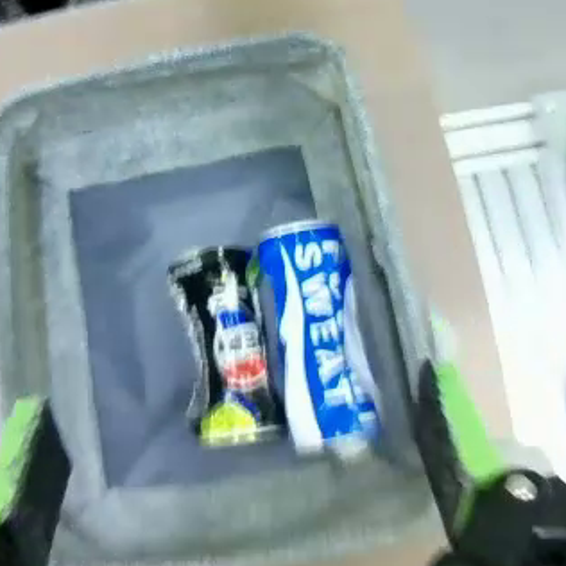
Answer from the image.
the blue can @ (303,262) width across = 4.5 centimeters
the blue can @ (303,262) actual length = 12.9 centimeters
the blue can @ (303,262) depth = 35.7 centimeters
the crushed dark can @ (231,409) to the blue can @ (303,262) straight line = 9.0 centimeters
distance camera to the crushed dark can @ (231,409) = 33.5 centimeters
